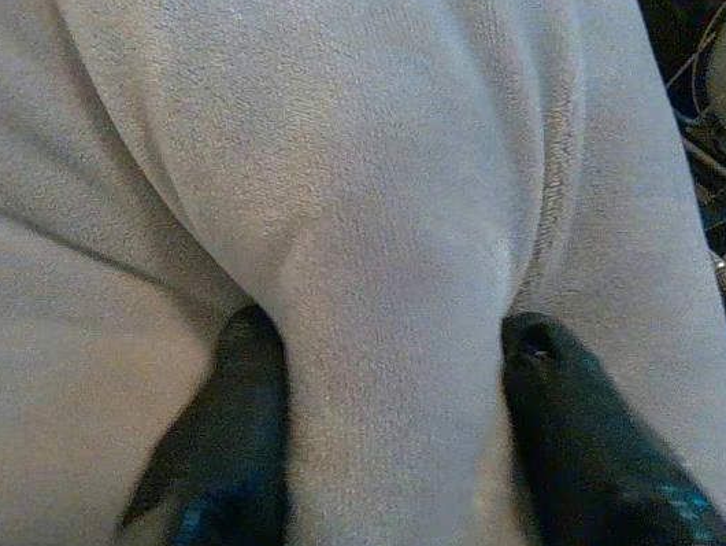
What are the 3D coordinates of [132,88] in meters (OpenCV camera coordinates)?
(-0.033, -0.026, 0.080)

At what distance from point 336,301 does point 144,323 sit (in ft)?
0.146

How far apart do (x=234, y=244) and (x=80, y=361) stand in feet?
0.118

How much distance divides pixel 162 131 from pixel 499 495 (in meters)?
0.068

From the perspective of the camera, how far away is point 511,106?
0.092 metres

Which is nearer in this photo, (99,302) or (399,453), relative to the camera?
(399,453)

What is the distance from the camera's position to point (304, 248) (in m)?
0.070

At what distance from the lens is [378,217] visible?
2.73 inches

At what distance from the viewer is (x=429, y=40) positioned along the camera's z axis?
0.082 metres

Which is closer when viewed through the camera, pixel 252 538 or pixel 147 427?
pixel 252 538

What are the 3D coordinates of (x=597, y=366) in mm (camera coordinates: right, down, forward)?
(34, 13, 80)

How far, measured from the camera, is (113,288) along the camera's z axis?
96mm

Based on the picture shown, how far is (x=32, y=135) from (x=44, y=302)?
0.028 meters

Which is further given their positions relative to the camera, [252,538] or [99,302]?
[99,302]

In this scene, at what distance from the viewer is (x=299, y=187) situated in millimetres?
71

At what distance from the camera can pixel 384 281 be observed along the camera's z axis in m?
0.068

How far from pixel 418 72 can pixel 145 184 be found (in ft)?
0.153

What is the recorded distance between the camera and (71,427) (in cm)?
8.2

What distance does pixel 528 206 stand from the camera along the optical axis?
0.092m

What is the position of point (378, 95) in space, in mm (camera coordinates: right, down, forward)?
(2, -23, 74)

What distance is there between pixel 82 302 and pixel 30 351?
11 millimetres
